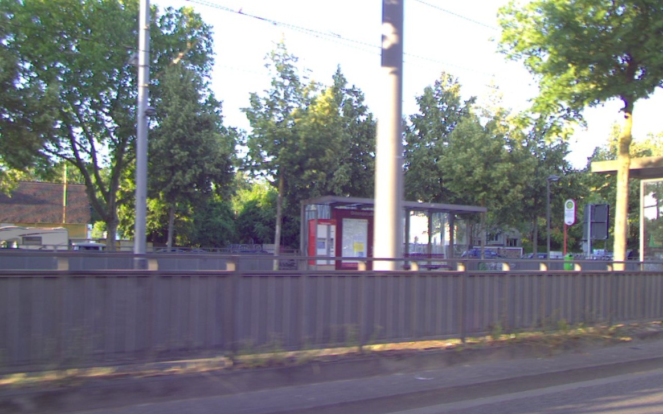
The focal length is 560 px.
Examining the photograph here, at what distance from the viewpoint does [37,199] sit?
47.0 m

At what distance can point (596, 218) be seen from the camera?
47296 millimetres

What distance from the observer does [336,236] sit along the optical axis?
20.2 metres

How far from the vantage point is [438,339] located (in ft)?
21.4

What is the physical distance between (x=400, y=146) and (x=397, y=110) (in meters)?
0.42

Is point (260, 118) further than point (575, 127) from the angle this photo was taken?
Yes

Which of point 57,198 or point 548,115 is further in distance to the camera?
point 57,198

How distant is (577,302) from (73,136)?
3507 centimetres

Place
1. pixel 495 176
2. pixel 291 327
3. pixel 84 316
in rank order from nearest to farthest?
pixel 84 316 < pixel 291 327 < pixel 495 176

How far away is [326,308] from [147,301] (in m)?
1.77

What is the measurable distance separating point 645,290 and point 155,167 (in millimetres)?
23931

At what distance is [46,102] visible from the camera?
23525mm

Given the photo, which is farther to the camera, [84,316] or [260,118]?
[260,118]

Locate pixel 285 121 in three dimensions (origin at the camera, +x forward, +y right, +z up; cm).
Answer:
(1769, -147, 258)

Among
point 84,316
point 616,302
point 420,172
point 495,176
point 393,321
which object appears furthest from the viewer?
point 420,172

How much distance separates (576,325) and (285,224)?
49.1 metres

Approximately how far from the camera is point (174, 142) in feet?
89.8

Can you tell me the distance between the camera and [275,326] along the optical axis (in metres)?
5.18

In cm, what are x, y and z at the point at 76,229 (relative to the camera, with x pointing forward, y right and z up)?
(4557, -2143, -180)

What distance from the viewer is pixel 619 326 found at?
26.6ft

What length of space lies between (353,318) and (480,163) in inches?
827

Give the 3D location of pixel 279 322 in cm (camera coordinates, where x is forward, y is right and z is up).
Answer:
(521, -49, -104)

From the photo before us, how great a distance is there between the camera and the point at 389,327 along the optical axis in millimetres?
5949
